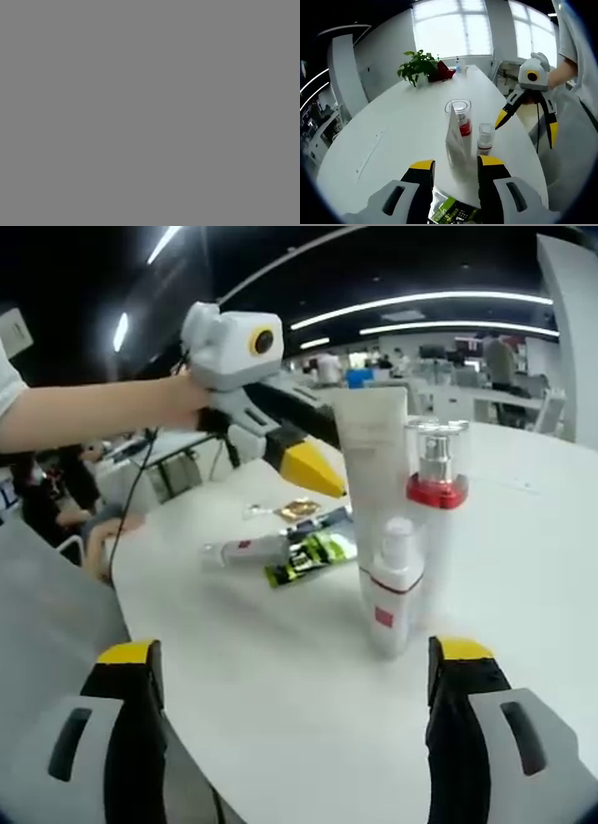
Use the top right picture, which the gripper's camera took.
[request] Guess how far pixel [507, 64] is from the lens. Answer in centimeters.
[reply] 170.4 centimeters, roughly.
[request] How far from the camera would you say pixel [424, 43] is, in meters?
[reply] It's about 1.876 meters away.
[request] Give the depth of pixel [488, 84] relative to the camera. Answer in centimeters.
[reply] It's about 67.1 centimeters away.
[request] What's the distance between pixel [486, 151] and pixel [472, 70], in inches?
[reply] Approximately 48.3 inches.
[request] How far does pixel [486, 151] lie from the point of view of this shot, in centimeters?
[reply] Roughly 17.5 centimeters.
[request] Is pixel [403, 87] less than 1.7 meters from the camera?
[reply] yep
